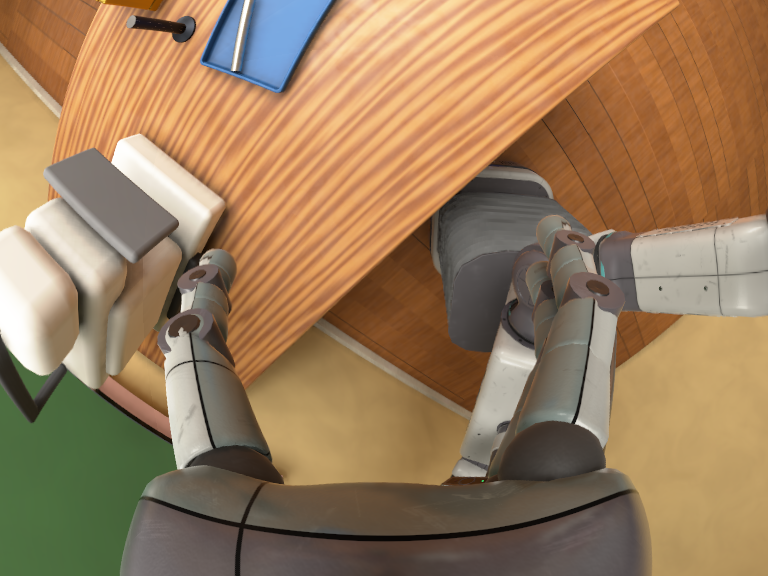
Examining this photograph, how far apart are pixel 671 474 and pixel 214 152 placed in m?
2.74

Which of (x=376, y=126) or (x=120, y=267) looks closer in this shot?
(x=120, y=267)

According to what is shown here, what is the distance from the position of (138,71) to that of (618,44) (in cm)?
94.3

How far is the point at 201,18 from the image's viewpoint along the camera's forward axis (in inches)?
13.06

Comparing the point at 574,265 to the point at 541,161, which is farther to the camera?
the point at 541,161

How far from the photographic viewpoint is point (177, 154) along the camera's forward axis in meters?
0.49

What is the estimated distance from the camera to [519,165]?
3.531 feet

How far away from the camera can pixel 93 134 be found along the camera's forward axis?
0.43 metres

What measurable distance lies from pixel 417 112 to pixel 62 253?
581mm

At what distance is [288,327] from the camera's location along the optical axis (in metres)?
0.74

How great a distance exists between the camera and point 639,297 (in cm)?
23.0

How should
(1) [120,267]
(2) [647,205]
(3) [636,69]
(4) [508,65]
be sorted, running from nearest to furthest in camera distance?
(1) [120,267], (4) [508,65], (3) [636,69], (2) [647,205]

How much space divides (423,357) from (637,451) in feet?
5.78

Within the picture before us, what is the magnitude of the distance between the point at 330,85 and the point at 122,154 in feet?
1.39

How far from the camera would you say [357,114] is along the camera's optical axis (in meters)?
0.46

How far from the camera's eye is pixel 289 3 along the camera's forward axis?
33.3 centimetres

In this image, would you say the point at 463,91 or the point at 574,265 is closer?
the point at 574,265

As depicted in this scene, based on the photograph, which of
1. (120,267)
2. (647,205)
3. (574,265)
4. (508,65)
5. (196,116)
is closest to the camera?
(574,265)

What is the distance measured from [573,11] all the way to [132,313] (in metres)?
0.91

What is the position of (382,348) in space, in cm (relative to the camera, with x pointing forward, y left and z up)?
(183.8, 0.9, -36.7)

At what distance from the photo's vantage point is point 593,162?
1132 mm

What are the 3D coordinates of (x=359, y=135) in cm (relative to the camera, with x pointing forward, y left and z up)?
(47.9, 4.2, 26.0)

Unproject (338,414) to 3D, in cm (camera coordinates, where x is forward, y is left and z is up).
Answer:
(139.2, 22.0, -61.3)
